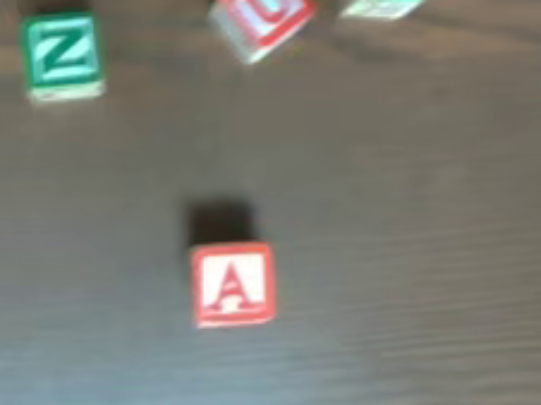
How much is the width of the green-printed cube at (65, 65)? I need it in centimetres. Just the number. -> 2.8
